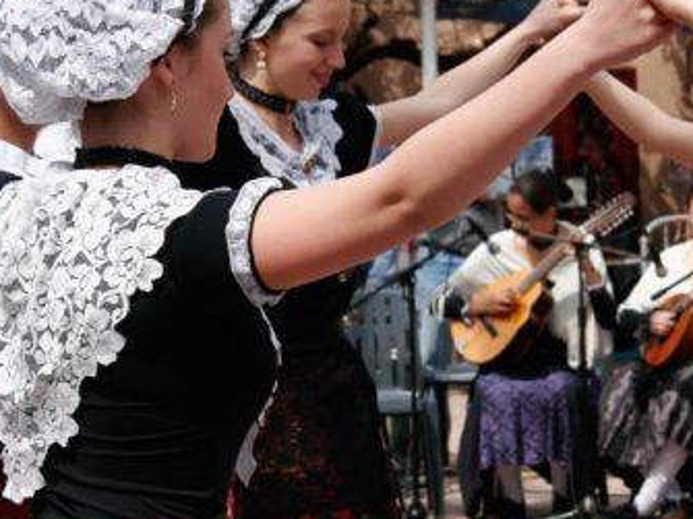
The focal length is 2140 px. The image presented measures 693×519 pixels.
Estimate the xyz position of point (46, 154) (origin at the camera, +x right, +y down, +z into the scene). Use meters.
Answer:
(-0.49, -0.17, 3.54)

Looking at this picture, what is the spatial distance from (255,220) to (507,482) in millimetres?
6570

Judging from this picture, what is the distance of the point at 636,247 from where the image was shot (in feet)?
40.1

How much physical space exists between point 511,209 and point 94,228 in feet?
22.1

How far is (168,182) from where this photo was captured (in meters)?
2.53

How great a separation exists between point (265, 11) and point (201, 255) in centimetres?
175

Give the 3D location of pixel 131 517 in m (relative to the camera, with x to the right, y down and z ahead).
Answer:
(-0.25, 0.30, 2.53)

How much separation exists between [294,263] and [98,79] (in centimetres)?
37

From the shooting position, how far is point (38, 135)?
11.8ft

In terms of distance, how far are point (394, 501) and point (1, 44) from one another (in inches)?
61.1

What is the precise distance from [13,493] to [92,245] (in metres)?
0.37

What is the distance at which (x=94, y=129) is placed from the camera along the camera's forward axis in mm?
2623

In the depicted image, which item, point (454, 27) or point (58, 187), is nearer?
point (58, 187)

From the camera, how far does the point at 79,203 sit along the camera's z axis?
253 centimetres

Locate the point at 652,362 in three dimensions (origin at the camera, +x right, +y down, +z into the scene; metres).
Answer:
(1.24, 0.42, 8.64)

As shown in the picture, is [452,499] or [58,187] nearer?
[58,187]

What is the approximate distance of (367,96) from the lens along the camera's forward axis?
1491 centimetres

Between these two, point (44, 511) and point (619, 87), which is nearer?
point (44, 511)

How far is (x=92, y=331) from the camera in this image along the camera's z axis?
8.13 feet

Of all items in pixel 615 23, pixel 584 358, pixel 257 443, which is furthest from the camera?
pixel 584 358

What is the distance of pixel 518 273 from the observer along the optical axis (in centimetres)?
905

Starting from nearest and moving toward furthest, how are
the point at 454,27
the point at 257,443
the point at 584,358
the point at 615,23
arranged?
1. the point at 615,23
2. the point at 257,443
3. the point at 584,358
4. the point at 454,27

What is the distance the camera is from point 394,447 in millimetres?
9430
